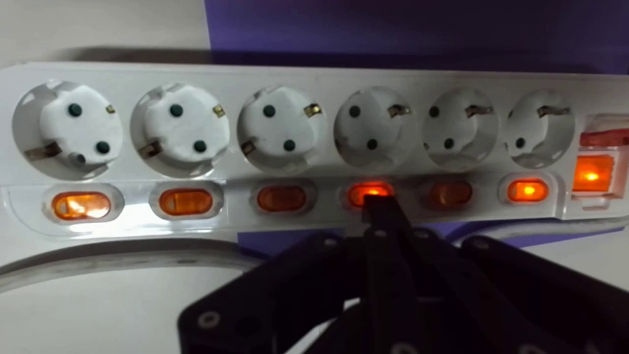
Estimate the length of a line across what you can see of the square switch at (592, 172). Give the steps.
True size ≈ 2.0 cm
Edge pixels: (592, 192), (593, 154)
Size in the image = √((593 − 592)² + (192 − 154)²) = 38 px
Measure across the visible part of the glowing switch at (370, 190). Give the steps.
True size ≈ 2.1 cm
Edge pixels: (347, 199), (389, 184)
Size in the image = √((389 − 347)² + (199 − 184)²) = 45 px
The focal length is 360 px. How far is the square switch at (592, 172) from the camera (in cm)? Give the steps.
Distance = focal length × true size / size in the image = 360 × 2.0 / 38 = 18.9 cm
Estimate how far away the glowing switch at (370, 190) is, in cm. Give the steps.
Distance = focal length × true size / size in the image = 360 × 2.1 / 45 = 16.8 cm
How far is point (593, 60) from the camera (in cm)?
22.0
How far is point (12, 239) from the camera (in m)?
0.18
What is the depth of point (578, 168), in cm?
18.9
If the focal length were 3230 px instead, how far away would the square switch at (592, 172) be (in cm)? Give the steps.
Distance = focal length × true size / size in the image = 3230 × 2.0 / 38 = 170.0 cm
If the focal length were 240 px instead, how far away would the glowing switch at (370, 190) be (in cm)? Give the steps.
Distance = focal length × true size / size in the image = 240 × 2.1 / 45 = 11.2 cm
